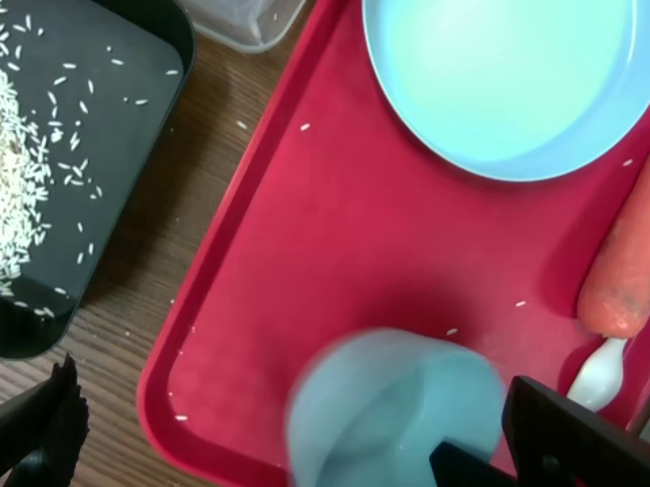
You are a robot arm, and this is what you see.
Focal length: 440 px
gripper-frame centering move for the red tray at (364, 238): Right by 0.04 meters, down by 0.04 meters.
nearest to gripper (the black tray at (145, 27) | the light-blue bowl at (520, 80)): The black tray.
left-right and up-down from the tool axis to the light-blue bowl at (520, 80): Right by 0.14 meters, up by 0.05 meters.
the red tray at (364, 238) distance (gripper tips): 0.18 meters.
